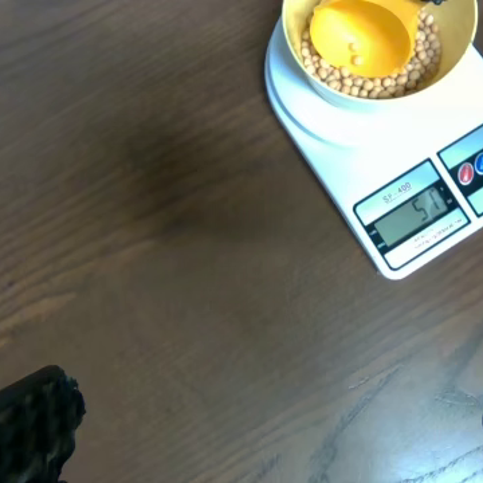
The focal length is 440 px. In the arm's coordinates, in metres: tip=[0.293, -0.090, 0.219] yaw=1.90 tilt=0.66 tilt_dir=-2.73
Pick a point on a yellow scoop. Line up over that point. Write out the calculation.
Yellow scoop: at (361, 28)
Going straight down, the gripper lands at: (302, 351)
Gap right in the picture ≈ 0.038 m
Gap up in the picture ≈ 0.205 m
Picture right, in the arm's axes = (cos(yaw), sin(yaw)) = (cos(1.90), sin(1.90)) = (-0.323, 0.946)
Picture up, in the arm's axes = (-sin(yaw), cos(yaw)) = (-0.946, -0.323)
Move = gap right × picture right + gap up × picture up = 0.038 × (-0.323, 0.946) + 0.205 × (-0.946, -0.323) = (-0.206, -0.030) m
Target = tip + move = (0.293, -0.090) + (-0.206, -0.030) = (0.087, -0.120) m
Distance to move = √((-0.206)² + (-0.030)²) = 0.208 m
Lined up before the move (within 0.02 m)? 0.208 ≥ 0.02, so no
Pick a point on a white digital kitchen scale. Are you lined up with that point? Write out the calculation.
White digital kitchen scale: at (424, 168)
Going straight down, the gripper lands at: (302, 351)
Gap right in the picture ≈ 0.087 m
Gap up in the picture ≈ 0.130 m
Picture right, in the arm's axes = (cos(yaw), sin(yaw)) = (cos(1.90), sin(1.90)) = (-0.323, 0.946)
Picture up, in the arm's axes = (-sin(yaw), cos(yaw)) = (-0.946, -0.323)
Move = gap right × picture right + gap up × picture up = 0.087 × (-0.323, 0.946) + 0.130 × (-0.946, -0.323) = (-0.151, 0.040) m
Target = tip + move = (0.293, -0.090) + (-0.151, 0.040) = (0.142, -0.050) m
Distance to move = √((-0.151)² + 0.040²) = 0.156 m
Lined up (within 0.02 m)? 0.156 ≥ 0.02, so no
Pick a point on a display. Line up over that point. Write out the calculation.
Display: at (424, 207)
Going straight down, the gripper lands at: (302, 351)
Gap right in the picture ≈ 0.087 m
Gap up in the picture ≈ 0.102 m
Picture right, in the arm's axes = (cos(yaw), sin(yaw)) = (cos(1.90), sin(1.90)) = (-0.323, 0.946)
Picture up, in the arm's axes = (-sin(yaw), cos(yaw)) = (-0.946, -0.323)
Move = gap right × picture right + gap up × picture up = 0.087 × (-0.323, 0.946) + 0.102 × (-0.946, -0.323) = (-0.125, 0.049) m
Target = tip + move = (0.293, -0.090) + (-0.125, 0.049) = (0.168, -0.041) m
Distance to move = √((-0.125)² + 0.049²) = 0.134 m
Lined up before the move (within 0.02 m)? 0.134 ≥ 0.02, so no
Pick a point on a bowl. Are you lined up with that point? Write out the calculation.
Bowl: at (458, 28)
Going straight down, the gripper lands at: (302, 351)
Gap right in the picture ≈ 0.101 m
Gap up in the picture ≈ 0.207 m
Picture right, in the arm's axes = (cos(yaw), sin(yaw)) = (cos(1.90), sin(1.90)) = (-0.323, 0.946)
Picture up, in the arm's axes = (-sin(yaw), cos(yaw)) = (-0.946, -0.323)
Move = gap right × picture right + gap up × picture up = 0.101 × (-0.323, 0.946) + 0.207 × (-0.946, -0.323) = (-0.228, 0.029) m
Target = tip + move = (0.293, -0.090) + (-0.228, 0.029) = (0.065, -0.061) m
Distance to move = √((-0.228)² + 0.029²) = 0.230 m
Lined up (within 0.02 m)? 0.230 ≥ 0.02, so no
